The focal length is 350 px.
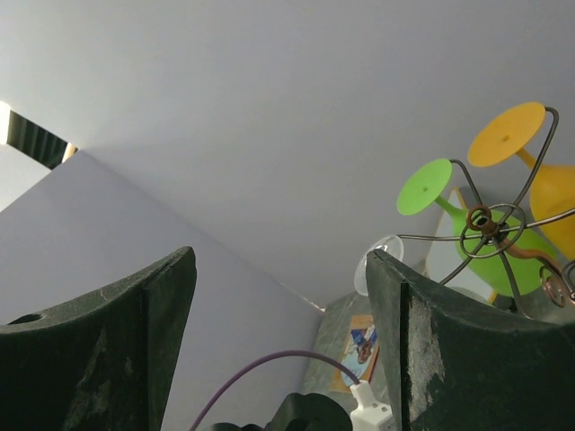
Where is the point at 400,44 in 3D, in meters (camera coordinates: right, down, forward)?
(0.174, -0.276, 0.574)

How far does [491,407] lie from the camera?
6.0cm

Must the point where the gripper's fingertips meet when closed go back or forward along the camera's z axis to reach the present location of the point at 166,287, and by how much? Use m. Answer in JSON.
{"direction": "back", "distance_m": 0.033}

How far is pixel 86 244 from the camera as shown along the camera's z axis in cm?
86.8

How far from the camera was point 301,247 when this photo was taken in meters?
0.997

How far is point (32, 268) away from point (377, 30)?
2.828ft

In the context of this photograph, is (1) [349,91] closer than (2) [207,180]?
Yes

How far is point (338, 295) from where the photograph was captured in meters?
1.106

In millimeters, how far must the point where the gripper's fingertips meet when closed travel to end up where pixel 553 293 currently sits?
292

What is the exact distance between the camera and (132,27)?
2.266 ft

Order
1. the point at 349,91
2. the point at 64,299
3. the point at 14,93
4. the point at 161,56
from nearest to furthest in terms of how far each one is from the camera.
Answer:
the point at 349,91, the point at 161,56, the point at 64,299, the point at 14,93

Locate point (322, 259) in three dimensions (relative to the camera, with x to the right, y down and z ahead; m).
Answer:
(0.079, 0.131, 1.006)

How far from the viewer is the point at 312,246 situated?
3.219 ft

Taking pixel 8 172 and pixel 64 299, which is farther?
pixel 8 172

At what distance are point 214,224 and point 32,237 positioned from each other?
43.7 cm

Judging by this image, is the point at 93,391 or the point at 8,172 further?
the point at 8,172

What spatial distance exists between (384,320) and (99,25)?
83.7 centimetres

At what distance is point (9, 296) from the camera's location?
0.735m

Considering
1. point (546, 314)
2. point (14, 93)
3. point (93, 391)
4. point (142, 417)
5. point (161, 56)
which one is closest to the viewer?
point (93, 391)

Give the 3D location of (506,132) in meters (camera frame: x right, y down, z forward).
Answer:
(0.202, -0.077, 0.333)

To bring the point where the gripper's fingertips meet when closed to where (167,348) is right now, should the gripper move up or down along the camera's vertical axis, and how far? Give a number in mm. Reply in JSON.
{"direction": "down", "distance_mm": 28}

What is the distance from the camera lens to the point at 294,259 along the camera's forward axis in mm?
1046

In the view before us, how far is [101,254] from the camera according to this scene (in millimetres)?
878

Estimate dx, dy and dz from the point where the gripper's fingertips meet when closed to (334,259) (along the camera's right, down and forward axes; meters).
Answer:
(0.116, 0.112, 0.841)

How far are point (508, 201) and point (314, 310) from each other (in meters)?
0.684

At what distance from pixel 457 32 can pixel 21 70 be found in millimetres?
961

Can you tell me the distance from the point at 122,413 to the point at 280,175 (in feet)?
2.511
